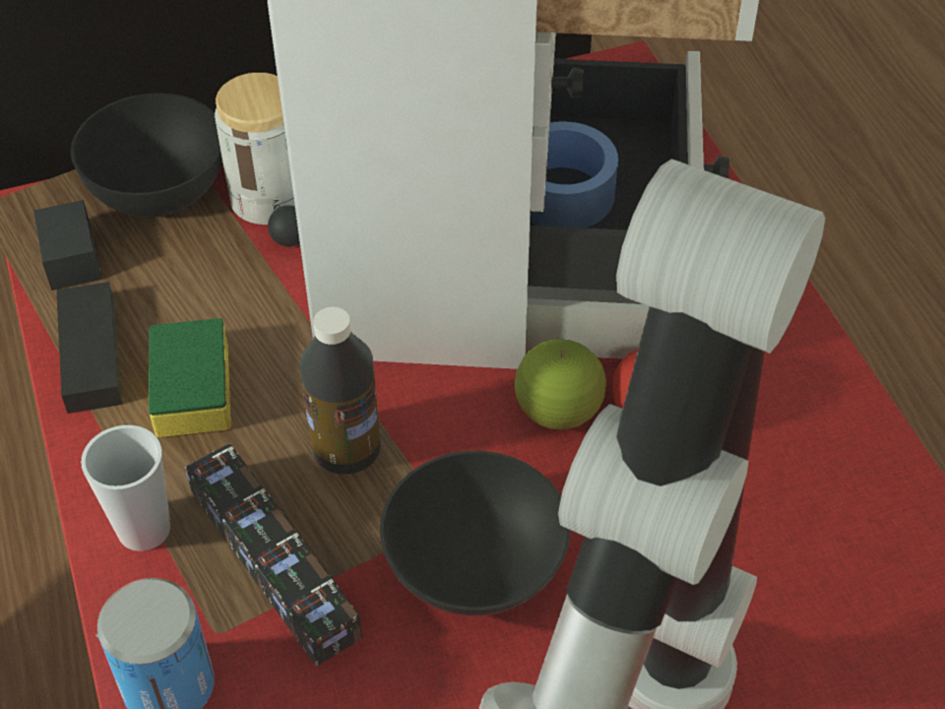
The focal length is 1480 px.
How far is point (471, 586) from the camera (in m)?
1.257
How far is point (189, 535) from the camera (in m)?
1.298
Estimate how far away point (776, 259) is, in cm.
69.0
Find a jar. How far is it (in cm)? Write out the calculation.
Pixel: (254, 146)
Edges: (243, 75), (263, 223)
Span in pixels = √((263 − 243)² + (223 − 75)²) = 149 px
Physical span ≈ 15.4 cm
Depth = focal length × physical span / span in pixels = 1480 × 15.4 / 149 = 153.0 cm
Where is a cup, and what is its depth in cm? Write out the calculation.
Pixel: (138, 500)
Edges: (95, 492), (164, 484)
Span in pixels = √((164 − 95)² + (492 − 484)²) = 69 px
Physical span ≈ 5.7 cm
Depth = focal length × physical span / span in pixels = 1480 × 5.7 / 69 = 122.3 cm
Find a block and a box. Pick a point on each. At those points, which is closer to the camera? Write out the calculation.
Block: at (88, 348), depth ≈ 140.3 cm
Box: at (275, 554), depth ≈ 123.8 cm
Depths: 123.8 < 140.3
Closer to the camera: box
